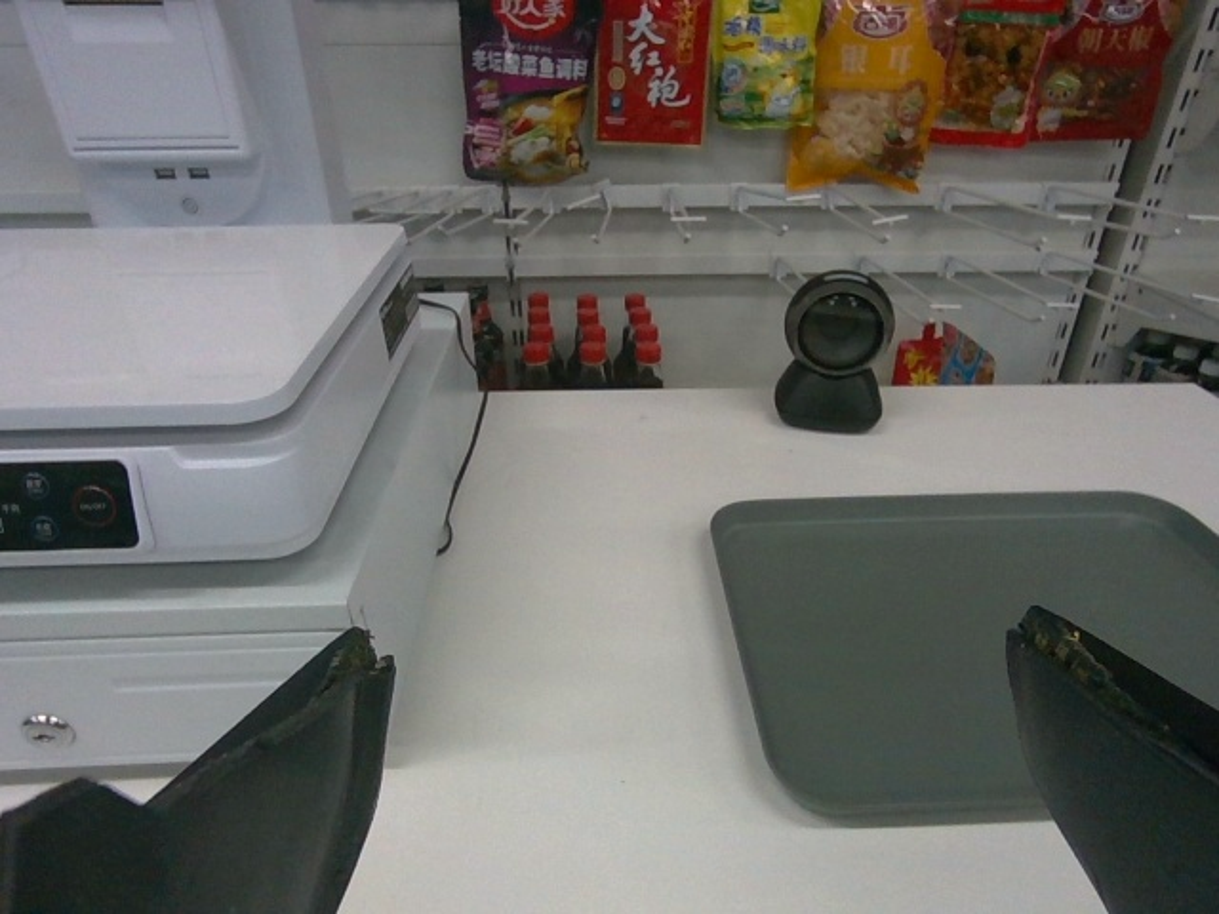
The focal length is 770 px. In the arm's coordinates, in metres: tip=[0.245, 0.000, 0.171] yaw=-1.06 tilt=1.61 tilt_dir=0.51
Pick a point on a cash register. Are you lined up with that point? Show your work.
Cash register: at (193, 421)
Spot straight below the gripper: below the image
Gap right in the image ≈ -0.168 m
Gap up in the image ≈ 0.185 m
Image right, in the arm's axes = (cos(yaw), sin(yaw)) = (cos(-1.06), sin(-1.06)) = (0.489, -0.872)
Image up, in the arm's axes = (-sin(yaw), cos(yaw)) = (0.872, 0.489)
Move = gap right * image right + gap up * image up = -0.168 * (0.489, -0.872) + 0.185 * (0.872, 0.489) = (0.079, 0.237) m
Goal = tip + move = (0.245, 0.000) + (0.079, 0.237) = (0.324, 0.237) m
Distance to move = sqrt(0.079^2 + 0.237^2) = 0.250 m
Lined up (within 0.02 m)? 0.250 >= 0.02, so no
